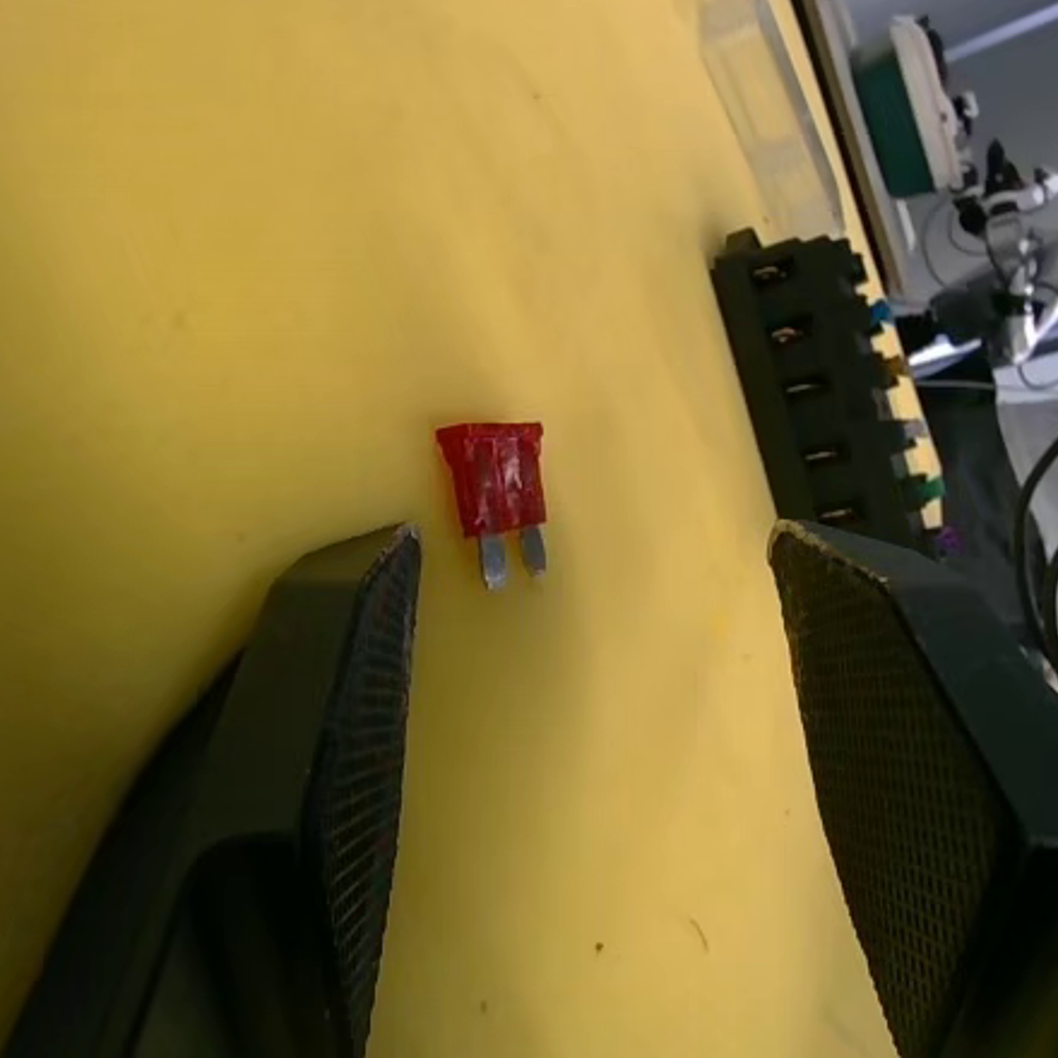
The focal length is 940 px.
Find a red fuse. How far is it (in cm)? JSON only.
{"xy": [489, 474], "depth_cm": 11.5}
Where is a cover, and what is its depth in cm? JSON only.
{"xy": [765, 73], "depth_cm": 31.4}
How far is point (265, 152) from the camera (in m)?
0.099
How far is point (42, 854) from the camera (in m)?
0.063
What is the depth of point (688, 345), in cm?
21.4
